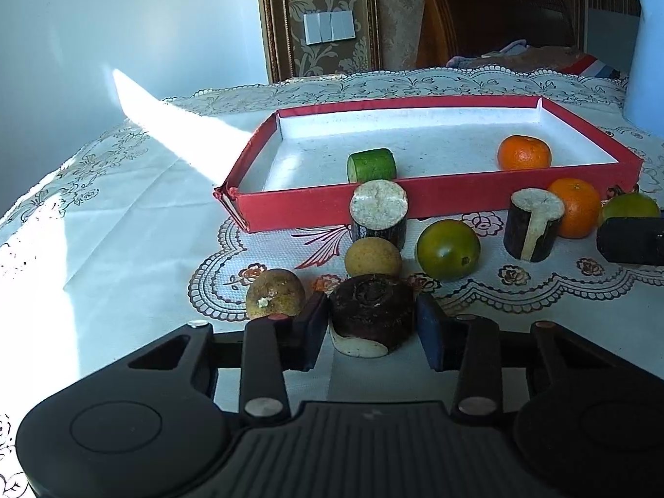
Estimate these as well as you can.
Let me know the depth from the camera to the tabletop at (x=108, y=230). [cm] It's roughly 25.1 cm from the lens.
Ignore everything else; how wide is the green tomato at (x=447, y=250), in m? It measures about 0.034 m.
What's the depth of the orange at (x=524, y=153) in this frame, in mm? Roughly 260 mm from the viewpoint.
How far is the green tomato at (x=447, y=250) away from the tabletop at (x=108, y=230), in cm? Looks like 27.0 cm.
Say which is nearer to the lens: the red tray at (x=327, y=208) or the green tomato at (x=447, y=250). That's the green tomato.
